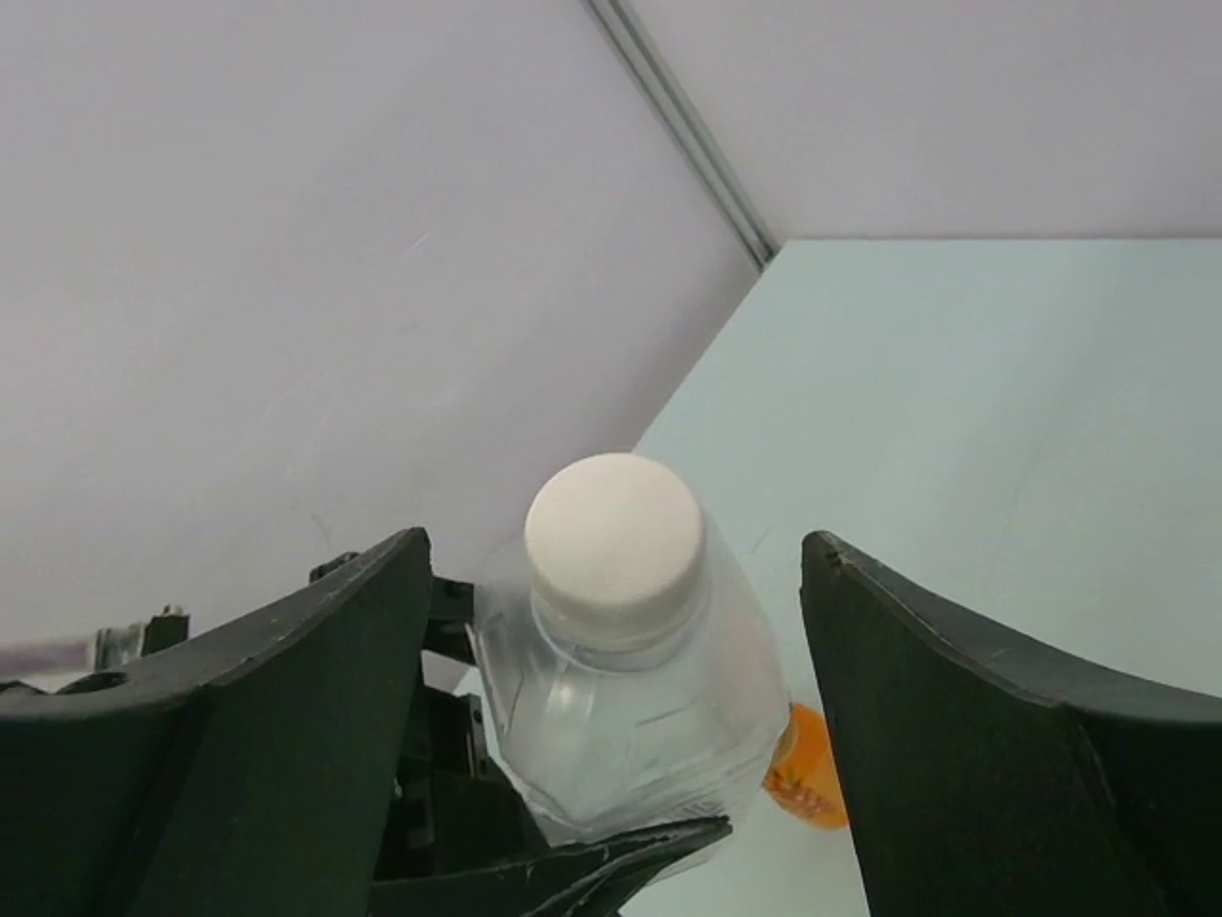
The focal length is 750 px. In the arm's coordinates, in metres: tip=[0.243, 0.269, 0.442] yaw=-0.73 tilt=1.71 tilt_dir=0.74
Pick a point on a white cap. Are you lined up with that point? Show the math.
White cap: at (617, 520)
Going straight down, the gripper lands at: (652, 584)
Offset right in the picture ≈ -0.003 m
Offset up in the picture ≈ 0.014 m
Picture right, in the arm's axes = (cos(yaw), sin(yaw)) = (cos(-0.73), sin(-0.73)) = (0.745, -0.667)
Picture up, in the arm's axes = (-sin(yaw), cos(yaw)) = (0.667, 0.745)
Move = offset right × picture right + offset up × picture up = -0.003 × (0.745, -0.667) + 0.014 × (0.667, 0.745) = (0.007, 0.012) m
New position = tip + move = (0.243, 0.269) + (0.007, 0.012) = (0.250, 0.281) m
Length of the move = √(0.007² + 0.012²) = 0.014 m
Lined up (within 0.02 m)? 0.014 < 0.02, so yes
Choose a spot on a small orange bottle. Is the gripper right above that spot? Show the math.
Small orange bottle: at (804, 784)
Going straight down, the gripper lands at: (652, 584)
Offset right in the picture ≈ -0.105 m, ignoring height (the point only appears right of the landing spot because of the viewpoint)
Offset up in the picture ≈ 0.116 m, ignoring height (the point only appears below the landing spot because of the viewpoint)
Picture right, in the arm's axes = (cos(yaw), sin(yaw)) = (cos(-0.73), sin(-0.73)) = (0.745, -0.667)
Picture up, in the arm's axes = (-sin(yaw), cos(yaw)) = (0.667, 0.745)
Move = offset right × picture right + offset up × picture up = -0.105 × (0.745, -0.667) + 0.116 × (0.667, 0.745) = (-0.001, 0.156) m
New position = tip + move = (0.243, 0.269) + (-0.001, 0.156) = (0.242, 0.425) m
Length of the move = √((-0.001)² + 0.156²) = 0.156 m
Lined up (within 0.02 m)? 0.156 ≥ 0.02, so no
